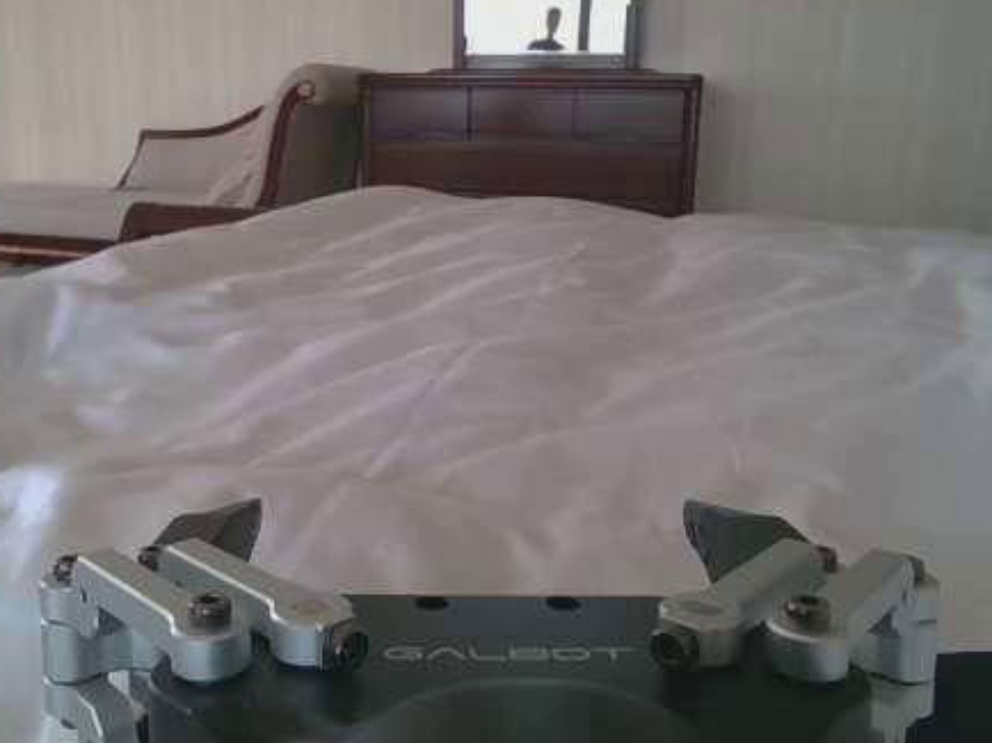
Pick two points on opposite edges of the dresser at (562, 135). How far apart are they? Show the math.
Physical size ≈ 112.2 cm
Edge pixels: (364, 122), (696, 145)
Apparent size = sqrt((696 - 364)^2 + (145 - 122)^2) = 333 px
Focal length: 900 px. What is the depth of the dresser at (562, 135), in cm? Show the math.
Distance = focal length * physical size / apparent size = 900 * 112.2 / 333 = 303.2 cm
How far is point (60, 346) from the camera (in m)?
0.663
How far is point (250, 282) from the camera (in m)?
0.838
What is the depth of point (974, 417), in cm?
53.1
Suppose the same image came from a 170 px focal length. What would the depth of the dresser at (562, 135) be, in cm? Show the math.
Distance = focal length * physical size / apparent size = 170 * 112.2 / 333 = 57.3 cm
